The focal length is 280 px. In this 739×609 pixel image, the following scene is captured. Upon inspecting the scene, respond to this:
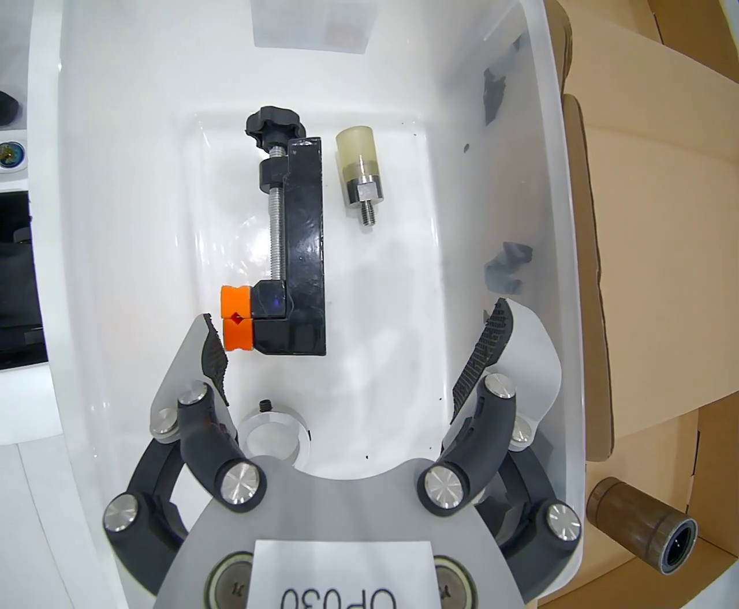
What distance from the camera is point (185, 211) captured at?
181mm

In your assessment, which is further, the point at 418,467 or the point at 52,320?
the point at 52,320

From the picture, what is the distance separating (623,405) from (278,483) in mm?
225

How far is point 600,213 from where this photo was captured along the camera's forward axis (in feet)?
0.561

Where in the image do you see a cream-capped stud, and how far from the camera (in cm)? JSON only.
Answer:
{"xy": [359, 168], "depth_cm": 18.3}

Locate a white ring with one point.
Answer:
(272, 428)

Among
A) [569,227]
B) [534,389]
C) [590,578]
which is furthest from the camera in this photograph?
[590,578]

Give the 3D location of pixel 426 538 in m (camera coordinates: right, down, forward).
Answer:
(0.015, 0.046, 0.054)

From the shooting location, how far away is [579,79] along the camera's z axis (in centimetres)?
15.7

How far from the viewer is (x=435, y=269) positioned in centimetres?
20.9

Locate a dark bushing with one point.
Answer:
(644, 525)

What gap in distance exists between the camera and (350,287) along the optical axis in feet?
0.652

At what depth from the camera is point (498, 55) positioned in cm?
13.7

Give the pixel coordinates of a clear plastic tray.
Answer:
(116, 173)

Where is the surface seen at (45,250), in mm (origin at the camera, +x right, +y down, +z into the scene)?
(-187, -35, 167)

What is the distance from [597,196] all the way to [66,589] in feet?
4.502

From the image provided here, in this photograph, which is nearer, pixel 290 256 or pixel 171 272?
pixel 290 256

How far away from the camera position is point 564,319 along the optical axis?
0.410 feet

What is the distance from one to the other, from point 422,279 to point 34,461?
1045mm

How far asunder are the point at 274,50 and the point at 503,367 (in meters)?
0.216

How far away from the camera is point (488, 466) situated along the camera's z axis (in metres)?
0.065
